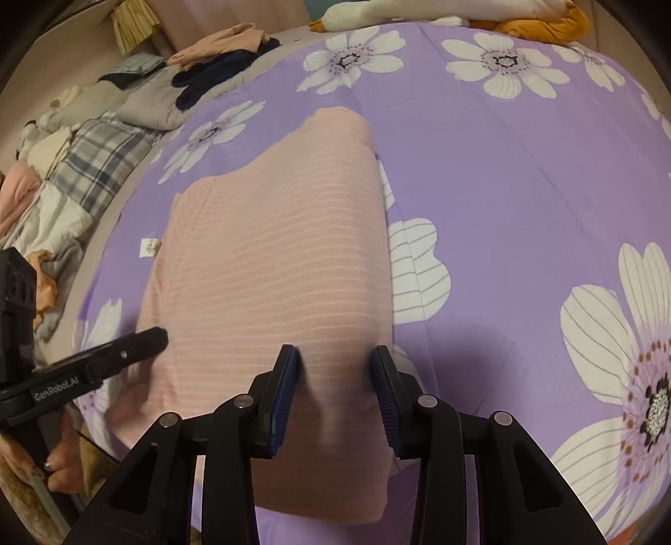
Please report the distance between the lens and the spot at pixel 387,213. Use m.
~0.173 m

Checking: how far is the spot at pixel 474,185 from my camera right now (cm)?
~16.2 cm

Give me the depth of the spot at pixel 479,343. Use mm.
~117 mm

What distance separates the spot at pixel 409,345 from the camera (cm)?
~12.8 cm

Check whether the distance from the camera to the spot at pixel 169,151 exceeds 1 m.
No

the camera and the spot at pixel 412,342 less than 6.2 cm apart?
No

